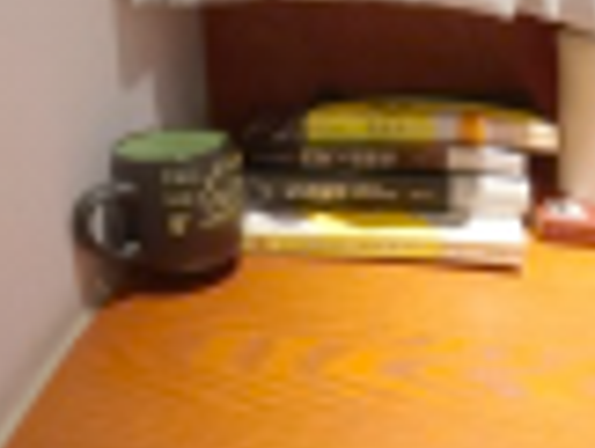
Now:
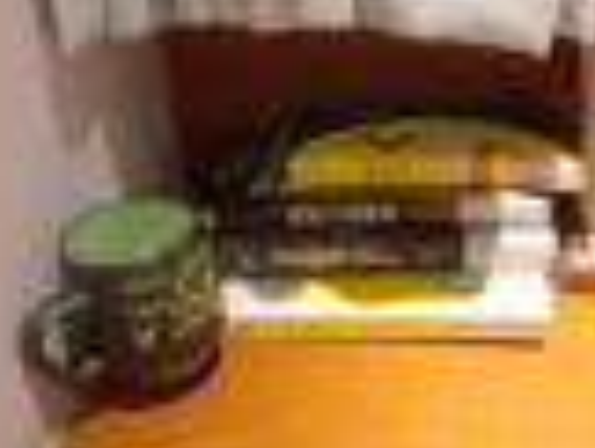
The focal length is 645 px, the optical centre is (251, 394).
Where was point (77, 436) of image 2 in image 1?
[107, 314]
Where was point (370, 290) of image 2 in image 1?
[370, 219]
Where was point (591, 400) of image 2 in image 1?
[558, 310]
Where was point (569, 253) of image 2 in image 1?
[544, 207]
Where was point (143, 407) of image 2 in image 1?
[167, 296]
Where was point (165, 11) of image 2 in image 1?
out of view
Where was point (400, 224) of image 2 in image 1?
[396, 168]
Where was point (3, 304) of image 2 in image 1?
[63, 182]
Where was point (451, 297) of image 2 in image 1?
[439, 227]
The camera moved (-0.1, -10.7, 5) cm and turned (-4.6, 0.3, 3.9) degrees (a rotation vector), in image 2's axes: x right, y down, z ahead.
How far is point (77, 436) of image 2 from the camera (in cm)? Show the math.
In image 1: (107, 314)
Lens distortion: small
Corrected for the turn = (107, 314) rotated by (4.6, -0.3, -3.9) degrees = (95, 271)
Parallax in y = 271 - 436 = -165 px
Pixels from centre = 271 - 394 = -123 px
Depth = (focal length * move down - pixels from centre * move ahead) / parallax = (645 * (-10.7) - (-123) * 5) / (-165) = (-6901.5 - (-615)) / (-165) = -6286.5 / (-165) = 38.1 cm
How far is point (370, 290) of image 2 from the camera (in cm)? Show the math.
In image 1: (370, 219)
Lens distortion: too large to triangulate
Depth ≈ 40.7 cm
